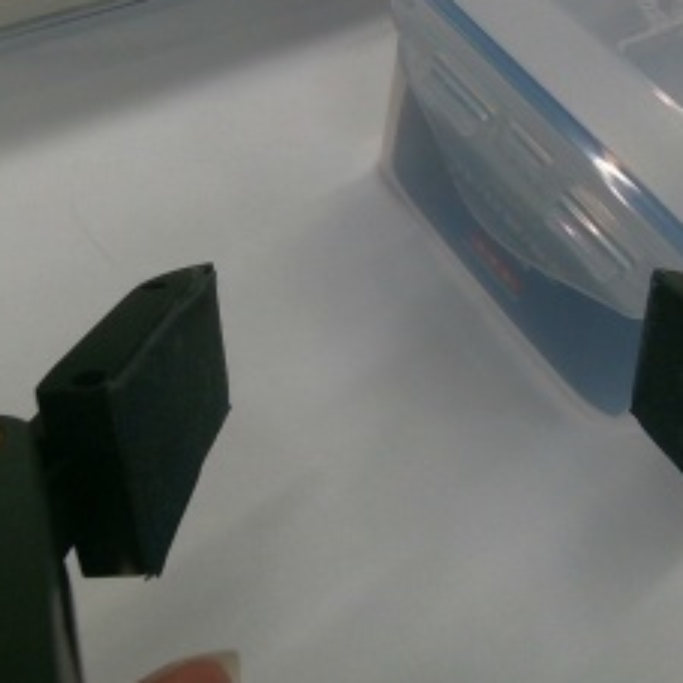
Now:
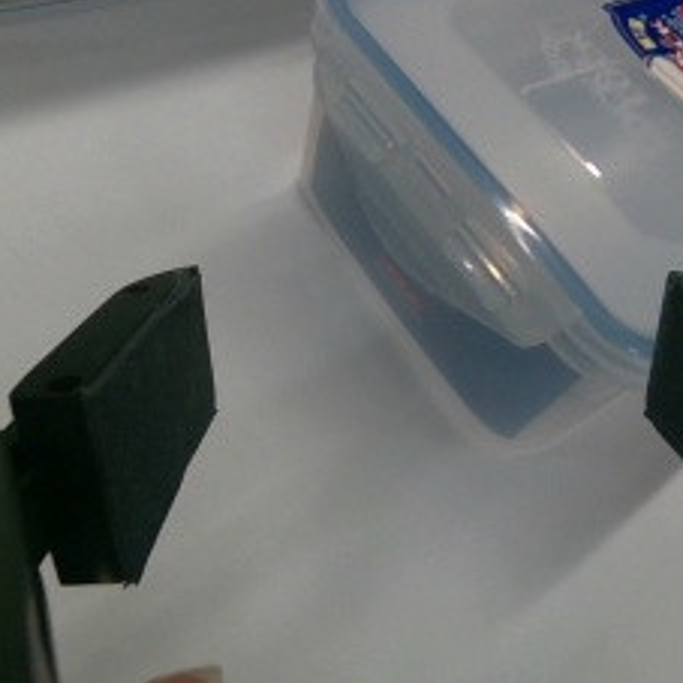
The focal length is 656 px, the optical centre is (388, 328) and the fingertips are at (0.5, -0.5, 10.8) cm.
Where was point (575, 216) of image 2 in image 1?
out of view
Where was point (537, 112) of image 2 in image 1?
[636, 69]
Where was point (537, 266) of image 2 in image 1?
[652, 233]
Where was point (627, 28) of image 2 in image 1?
out of view
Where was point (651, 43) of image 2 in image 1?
out of view
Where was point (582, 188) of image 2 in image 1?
out of view
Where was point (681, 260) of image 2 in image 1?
out of view
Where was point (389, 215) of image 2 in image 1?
[483, 190]
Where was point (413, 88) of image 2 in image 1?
[505, 55]
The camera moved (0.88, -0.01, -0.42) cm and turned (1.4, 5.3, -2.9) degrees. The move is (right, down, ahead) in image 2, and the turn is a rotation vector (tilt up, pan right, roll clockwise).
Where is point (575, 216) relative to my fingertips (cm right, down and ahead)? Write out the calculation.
In image 1: out of view, so can't triangulate
Depth ≈ 13.5 cm
Right of the camera = (x - centre x) · depth / focal length = (575 - 388) · 13.5 / 656 = 3.8 cm
Down from the camera = (y - centre y) · depth / focal length = (216 - 328) · 13.5 / 656 = -2.3 cm
Offset = (right, down, depth) - fingertips = (3.8, -2.3, 13.5) - (0.5, -0.5, 10.8) = (3.3, -1.8, 2.7) cm
Is that point where the fingertips would close? no
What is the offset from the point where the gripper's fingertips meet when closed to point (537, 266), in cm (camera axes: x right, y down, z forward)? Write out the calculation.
In image 1: (652, 233)
Lens distortion: small
Without the rotation = (652, 233) rotated by (-1.4, -5.3, 2.9) degrees = (587, 264)
Parallax in x = 587 - 537 = 50 px
Pixels from centre = 587 - 388 = 199 px
Depth = (focal length · move right - pixels from centre · move ahead) / parallax = (656 · 0.88 - 199 · (-0.42)) / 50 = (577.28 - (-83.58)) / 50 = 660.86 / 50 = 13.2 cm
Right of the camera = (x - centre x) · depth / focal length = (537 - 388) · 13.2 / 656 = 3.0 cm
Down from the camera = (y - centre y) · depth / focal length = (266 - 328) · 13.2 / 656 = -1.2 cm
Offset = (right, down, depth) - fingertips = (3.0, -1.2, 13.2) - (0.5, -0.5, 10.8) = (2.5, -0.7, 2.4) cm
Is that point where the fingertips would close? no
